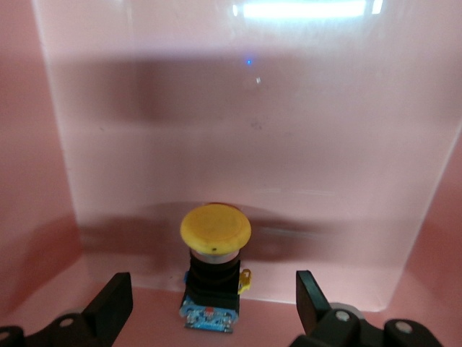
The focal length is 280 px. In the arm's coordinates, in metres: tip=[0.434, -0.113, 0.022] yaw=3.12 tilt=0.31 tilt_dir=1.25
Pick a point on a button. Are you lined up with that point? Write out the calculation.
Button: at (214, 268)
Where the gripper would land: (214, 276)
Offset right in the image ≈ 0.001 m
Offset up in the image ≈ 0.008 m
Image right, in the arm's axes = (cos(yaw), sin(yaw)) = (cos(3.12), sin(3.12)) = (-1.000, 0.022)
Image up, in the arm's axes = (-sin(yaw), cos(yaw)) = (-0.022, -1.000)
Move = offset right × image right + offset up × image up = 0.001 × (-1.000, 0.022) + 0.008 × (-0.022, -1.000) = (-0.001, -0.008) m
Target = tip + move = (0.434, -0.113) + (-0.001, -0.008) = (0.433, -0.121) m
Length of the move = √((-0.001)² + (-0.008)²) = 0.008 m
Lined up (within 0.02 m)? 0.008 < 0.02, so yes
